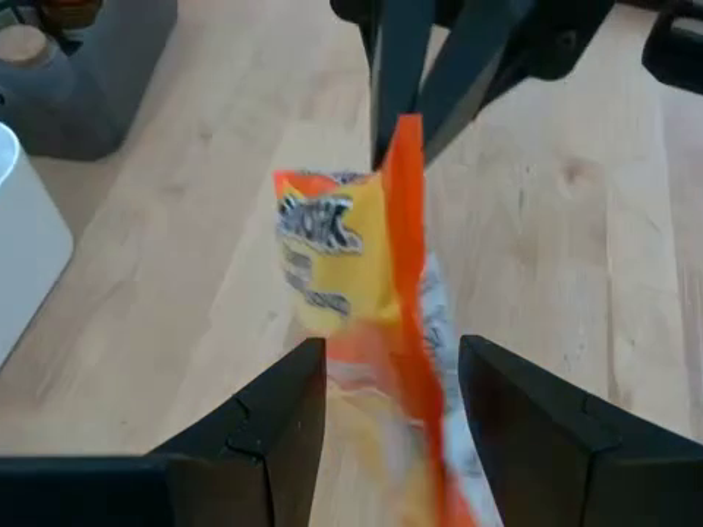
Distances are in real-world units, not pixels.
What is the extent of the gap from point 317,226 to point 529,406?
0.054 m

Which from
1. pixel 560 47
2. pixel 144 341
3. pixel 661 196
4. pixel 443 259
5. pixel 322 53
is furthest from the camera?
pixel 322 53

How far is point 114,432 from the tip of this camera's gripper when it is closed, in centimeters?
19.8

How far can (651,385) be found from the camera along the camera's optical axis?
0.276 meters

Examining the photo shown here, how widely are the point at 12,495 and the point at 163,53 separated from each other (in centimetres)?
40.1

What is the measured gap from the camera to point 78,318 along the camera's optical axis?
0.268m

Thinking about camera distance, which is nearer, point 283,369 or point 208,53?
point 283,369

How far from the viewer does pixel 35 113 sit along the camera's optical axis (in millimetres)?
277

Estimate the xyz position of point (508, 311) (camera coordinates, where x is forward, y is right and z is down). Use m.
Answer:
(0.291, 0.096, 0.029)

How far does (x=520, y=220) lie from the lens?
32.3 cm

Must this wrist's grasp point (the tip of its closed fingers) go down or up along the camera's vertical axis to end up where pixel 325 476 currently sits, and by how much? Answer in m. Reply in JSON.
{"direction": "down", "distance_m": 0.089}

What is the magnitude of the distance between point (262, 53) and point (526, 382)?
36.8 centimetres

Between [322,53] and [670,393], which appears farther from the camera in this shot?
[322,53]

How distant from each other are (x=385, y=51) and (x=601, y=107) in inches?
13.81

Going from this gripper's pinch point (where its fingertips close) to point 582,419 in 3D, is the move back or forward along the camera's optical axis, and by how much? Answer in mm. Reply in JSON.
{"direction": "back", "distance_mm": 44}

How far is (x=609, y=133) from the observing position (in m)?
0.367

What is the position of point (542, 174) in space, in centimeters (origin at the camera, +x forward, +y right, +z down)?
(34.3, 13.8, -6.4)

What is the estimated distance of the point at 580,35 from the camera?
12.9cm

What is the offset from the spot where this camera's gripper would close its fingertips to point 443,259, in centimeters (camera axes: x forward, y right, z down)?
(19.5, 5.0, -2.3)

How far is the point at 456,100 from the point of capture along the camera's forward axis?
102 mm

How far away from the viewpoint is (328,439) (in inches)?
9.79

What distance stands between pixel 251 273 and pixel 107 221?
9.9 cm

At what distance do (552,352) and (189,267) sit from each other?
224mm

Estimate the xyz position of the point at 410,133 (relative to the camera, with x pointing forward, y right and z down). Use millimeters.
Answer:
(87, 11, -24)

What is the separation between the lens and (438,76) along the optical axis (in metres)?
0.102

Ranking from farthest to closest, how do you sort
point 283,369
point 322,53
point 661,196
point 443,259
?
point 322,53 > point 661,196 > point 443,259 > point 283,369

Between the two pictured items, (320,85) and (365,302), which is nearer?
(365,302)
